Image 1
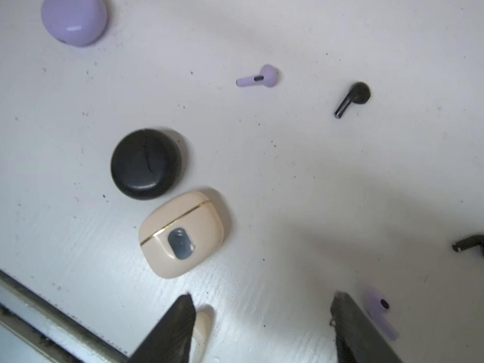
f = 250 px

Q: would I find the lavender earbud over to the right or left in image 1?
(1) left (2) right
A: (2) right
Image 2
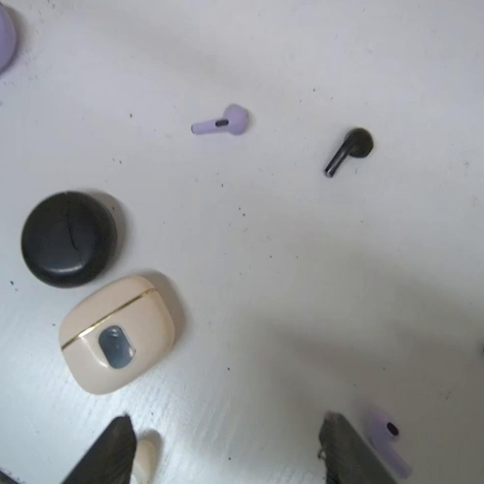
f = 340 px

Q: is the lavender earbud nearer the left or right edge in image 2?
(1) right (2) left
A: (1) right
